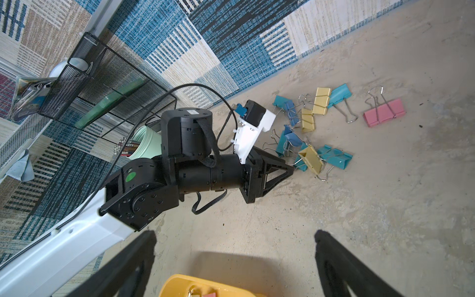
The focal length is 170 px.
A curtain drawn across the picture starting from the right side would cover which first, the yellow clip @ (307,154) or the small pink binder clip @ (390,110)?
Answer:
the small pink binder clip
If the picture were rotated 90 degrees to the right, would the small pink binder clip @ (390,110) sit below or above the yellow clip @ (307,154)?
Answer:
below
